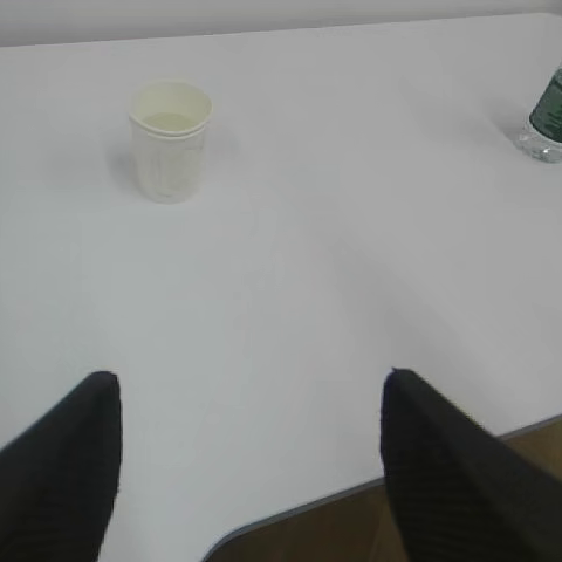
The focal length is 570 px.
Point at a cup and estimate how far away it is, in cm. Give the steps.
Pixel: (169, 114)
Opposite edges: (155, 200), (175, 81)
Apparent size = sqrt((175 - 155)^2 + (200 - 81)^2) = 121 px
Actual size ≈ 10.1 cm
Depth = focal length * actual size / apparent size = 570 * 10.1 / 121 = 47.6 cm
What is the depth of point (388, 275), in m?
0.48
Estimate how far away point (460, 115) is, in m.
0.65
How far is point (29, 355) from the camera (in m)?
0.40
